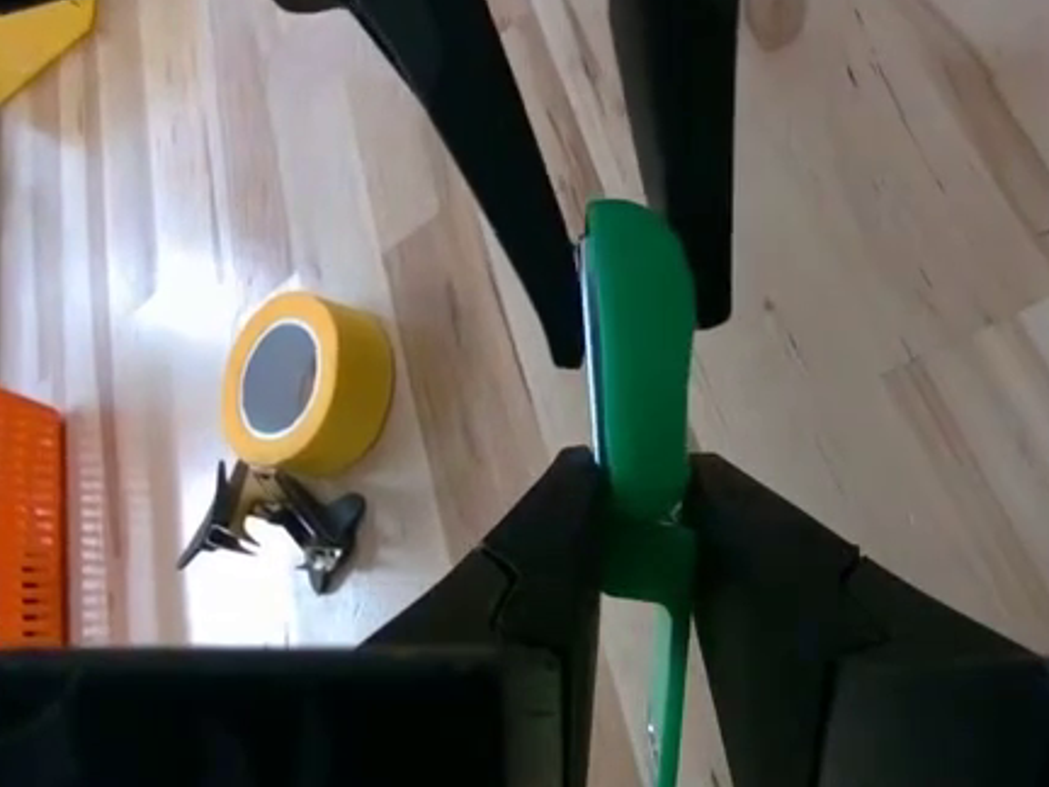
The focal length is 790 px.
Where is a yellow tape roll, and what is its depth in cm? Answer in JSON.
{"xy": [309, 367], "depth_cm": 25.9}
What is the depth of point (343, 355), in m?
0.255
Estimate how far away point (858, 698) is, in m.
0.054
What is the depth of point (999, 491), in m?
0.164
